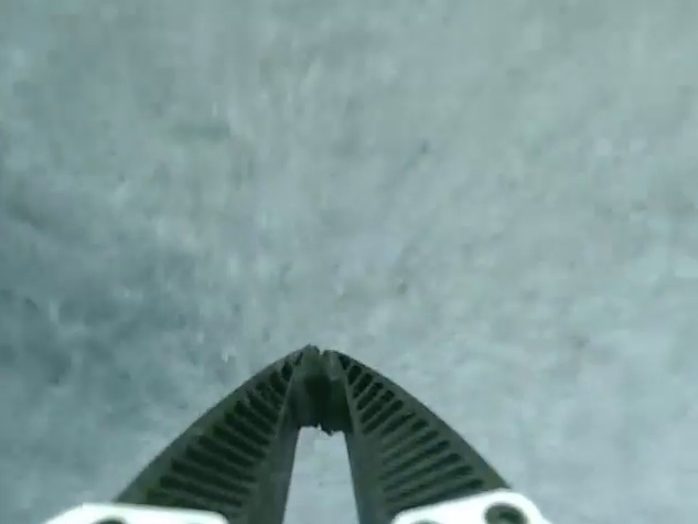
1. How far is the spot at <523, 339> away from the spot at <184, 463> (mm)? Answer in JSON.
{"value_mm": 142}
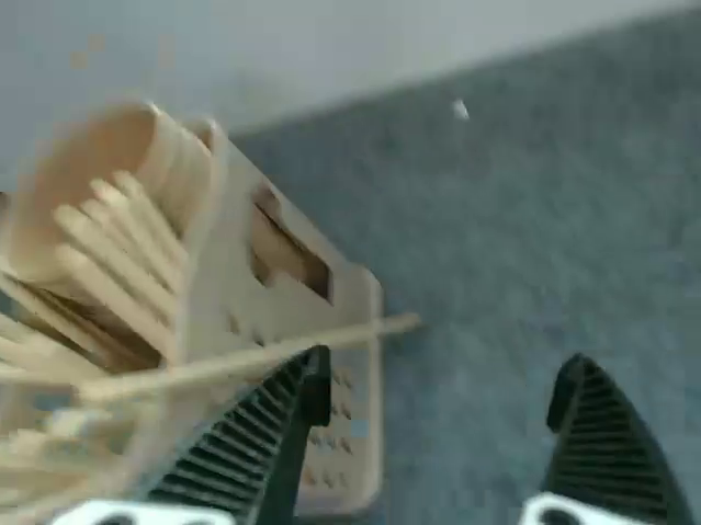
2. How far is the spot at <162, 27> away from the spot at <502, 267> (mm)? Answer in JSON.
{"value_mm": 328}
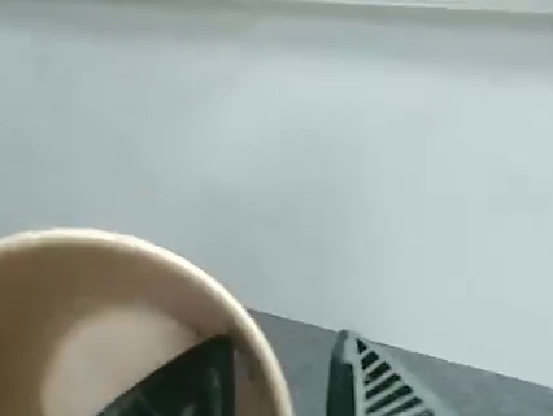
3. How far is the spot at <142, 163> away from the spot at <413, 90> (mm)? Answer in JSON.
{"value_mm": 212}
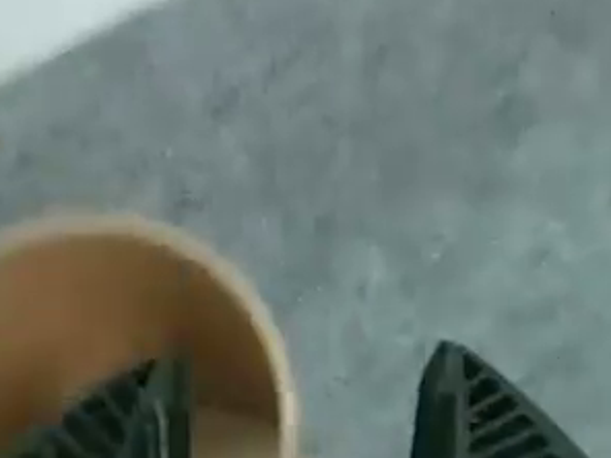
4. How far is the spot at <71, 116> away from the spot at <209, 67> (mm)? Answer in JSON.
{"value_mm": 44}
